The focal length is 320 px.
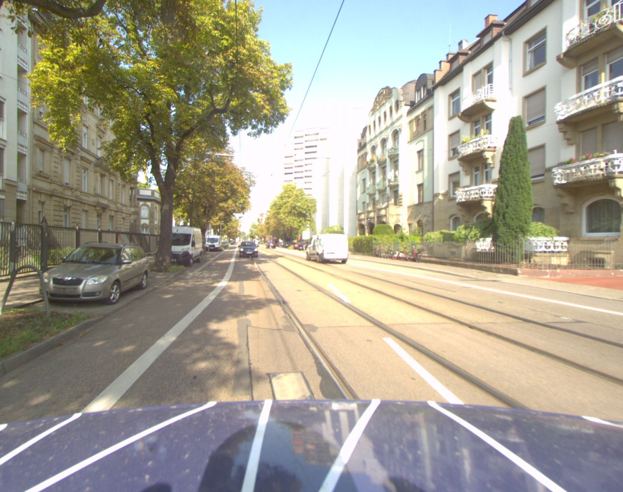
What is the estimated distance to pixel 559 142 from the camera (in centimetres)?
2028

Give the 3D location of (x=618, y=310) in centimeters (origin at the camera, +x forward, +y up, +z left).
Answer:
(927, -163, -766)

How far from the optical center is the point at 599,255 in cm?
1776

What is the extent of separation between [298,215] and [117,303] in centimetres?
5611

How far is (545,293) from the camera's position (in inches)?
461

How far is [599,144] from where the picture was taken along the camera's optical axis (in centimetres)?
1792

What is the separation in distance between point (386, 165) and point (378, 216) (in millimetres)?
6878

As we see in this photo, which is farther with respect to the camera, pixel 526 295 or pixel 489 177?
pixel 489 177

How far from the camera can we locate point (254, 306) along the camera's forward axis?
7854 mm

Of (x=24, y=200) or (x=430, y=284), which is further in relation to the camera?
(x=24, y=200)

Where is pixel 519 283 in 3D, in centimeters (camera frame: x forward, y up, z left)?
(1413, -149, -819)

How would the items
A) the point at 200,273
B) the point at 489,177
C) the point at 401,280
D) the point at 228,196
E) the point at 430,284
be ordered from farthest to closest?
1. the point at 228,196
2. the point at 489,177
3. the point at 200,273
4. the point at 401,280
5. the point at 430,284

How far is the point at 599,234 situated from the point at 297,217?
4822 cm

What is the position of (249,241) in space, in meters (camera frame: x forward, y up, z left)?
(29.14, 0.42, 5.93)

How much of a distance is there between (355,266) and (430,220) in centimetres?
1451

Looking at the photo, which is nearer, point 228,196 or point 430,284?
point 430,284

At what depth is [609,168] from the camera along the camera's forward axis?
54.9ft

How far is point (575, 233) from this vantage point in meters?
19.1

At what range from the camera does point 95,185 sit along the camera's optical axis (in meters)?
27.7

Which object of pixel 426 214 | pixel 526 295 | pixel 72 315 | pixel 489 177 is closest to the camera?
pixel 72 315

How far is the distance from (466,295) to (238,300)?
23.1 ft

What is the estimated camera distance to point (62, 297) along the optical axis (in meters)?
6.33

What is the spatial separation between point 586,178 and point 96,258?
22.6 m
